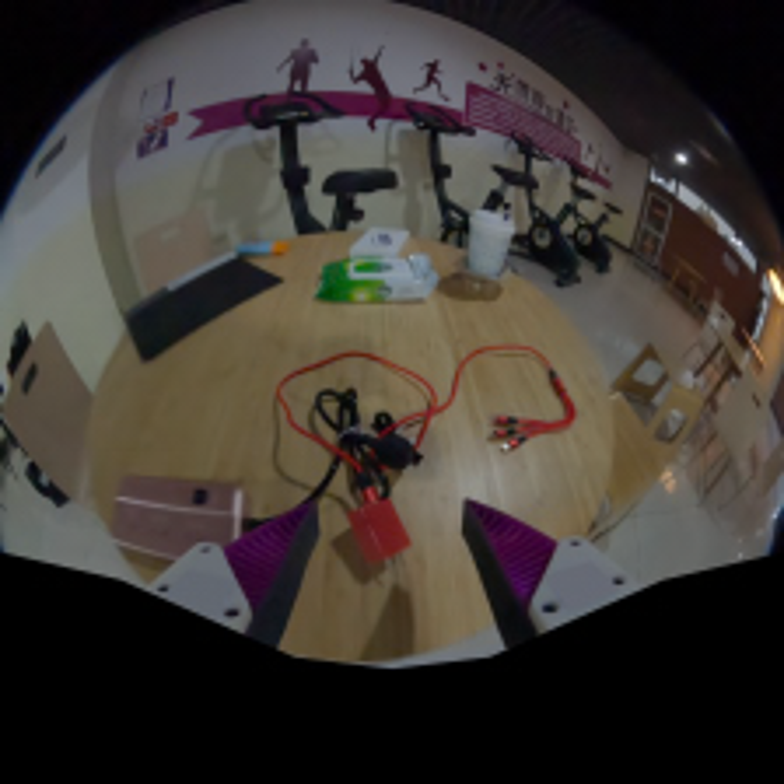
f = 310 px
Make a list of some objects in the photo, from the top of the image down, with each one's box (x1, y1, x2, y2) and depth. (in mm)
1. exercise bike: [511, 133, 581, 287]; 2558 mm
2. exercise bike: [560, 161, 623, 273]; 3097 mm
3. white plastic cup: [469, 210, 514, 280]; 476 mm
4. white box: [350, 228, 410, 259]; 657 mm
5. green wet wipes pack: [315, 256, 438, 304]; 497 mm
6. black mat: [126, 259, 284, 360]; 455 mm
7. red charging cable: [276, 343, 578, 472]; 339 mm
8. wooden chair: [612, 343, 668, 406]; 1472 mm
9. black cable: [242, 388, 388, 532]; 337 mm
10. pink power bank: [112, 476, 245, 560]; 201 mm

